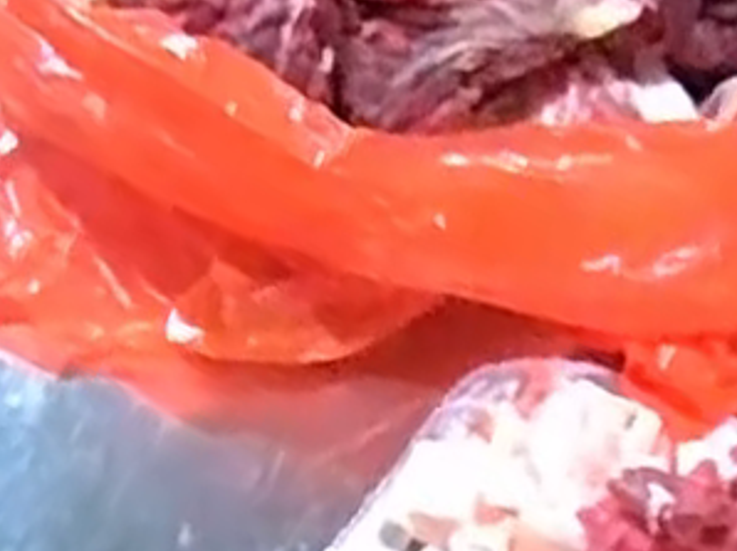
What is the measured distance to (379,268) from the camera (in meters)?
0.475

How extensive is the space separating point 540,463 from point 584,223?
0.233 feet

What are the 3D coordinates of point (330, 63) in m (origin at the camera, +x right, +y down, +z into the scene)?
(-0.012, -0.068, 0.507)

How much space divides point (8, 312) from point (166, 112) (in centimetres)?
10.1

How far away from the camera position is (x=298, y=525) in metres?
0.470

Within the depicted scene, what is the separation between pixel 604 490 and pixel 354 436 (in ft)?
0.322

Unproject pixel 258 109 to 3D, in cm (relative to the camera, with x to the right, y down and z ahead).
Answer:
(-3.2, -4.8, 46.2)

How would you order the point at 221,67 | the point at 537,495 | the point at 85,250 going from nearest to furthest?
the point at 537,495
the point at 221,67
the point at 85,250

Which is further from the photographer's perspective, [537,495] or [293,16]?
[293,16]

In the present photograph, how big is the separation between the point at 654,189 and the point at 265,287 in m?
0.125

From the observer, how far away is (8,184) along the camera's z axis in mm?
538

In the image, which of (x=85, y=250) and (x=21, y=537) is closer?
(x=21, y=537)

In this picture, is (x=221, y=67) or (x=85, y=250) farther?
(x=85, y=250)

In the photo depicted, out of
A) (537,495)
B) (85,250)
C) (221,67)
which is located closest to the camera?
(537,495)

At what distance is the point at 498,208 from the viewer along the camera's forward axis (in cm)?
44.9

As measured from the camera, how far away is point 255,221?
0.482 m

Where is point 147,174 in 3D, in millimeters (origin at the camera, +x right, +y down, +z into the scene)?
(-68, -31, 495)

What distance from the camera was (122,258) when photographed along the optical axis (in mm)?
540

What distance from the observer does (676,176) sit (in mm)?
460

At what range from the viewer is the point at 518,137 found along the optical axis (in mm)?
443

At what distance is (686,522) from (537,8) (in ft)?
0.560

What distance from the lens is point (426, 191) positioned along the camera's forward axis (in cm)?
45.1

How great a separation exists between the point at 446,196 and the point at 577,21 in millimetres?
80
